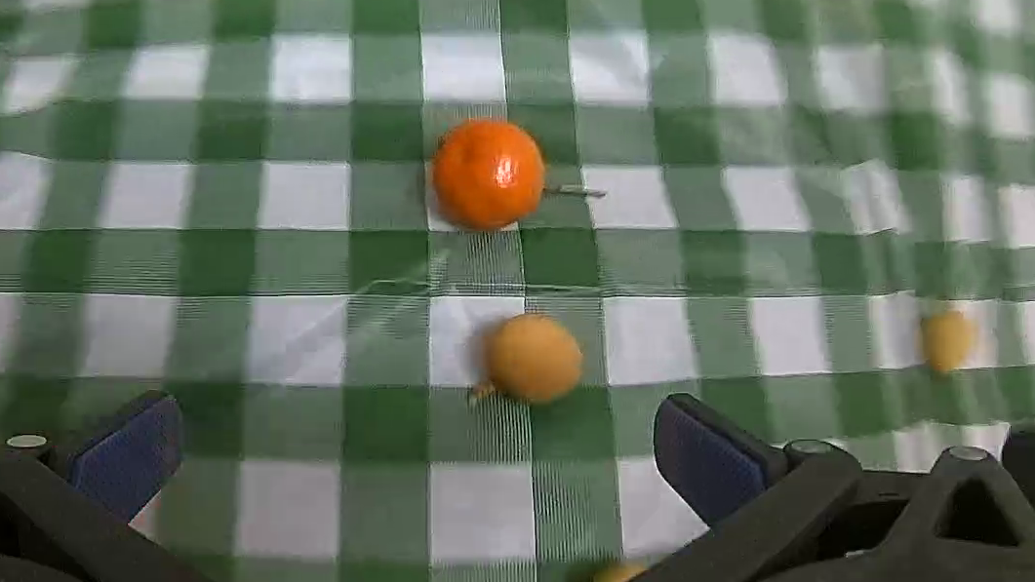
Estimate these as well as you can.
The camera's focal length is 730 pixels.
[request] With y pointing up, when moving the mouse from the yellow-green fruit @ (531, 357) to the orange @ (488, 168), is the vertical offset negative or positive?
[reply] Positive.
[request] Which of the yellow-green fruit @ (531, 357) or the orange @ (488, 168) survives longer if the picture is cropped downward from its top?
[reply] The yellow-green fruit.
